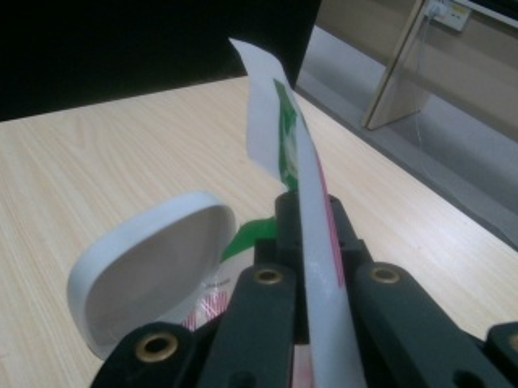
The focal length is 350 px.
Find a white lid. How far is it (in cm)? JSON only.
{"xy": [148, 270], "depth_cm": 13.8}
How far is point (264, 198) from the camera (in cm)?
41.1
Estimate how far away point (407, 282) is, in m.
0.068
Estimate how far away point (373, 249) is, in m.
0.392
